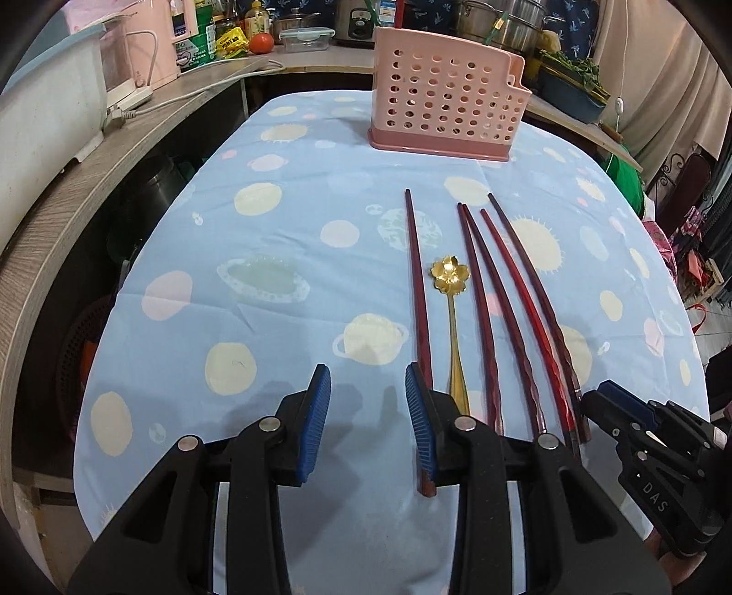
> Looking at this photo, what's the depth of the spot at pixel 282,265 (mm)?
approximately 193 mm
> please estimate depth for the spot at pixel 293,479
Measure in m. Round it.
approximately 0.06 m
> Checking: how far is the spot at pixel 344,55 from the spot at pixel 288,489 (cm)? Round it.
approximately 79 cm
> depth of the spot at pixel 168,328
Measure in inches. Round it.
approximately 6 in
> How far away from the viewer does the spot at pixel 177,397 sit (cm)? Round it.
approximately 14 cm
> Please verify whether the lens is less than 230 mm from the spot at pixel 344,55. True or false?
false
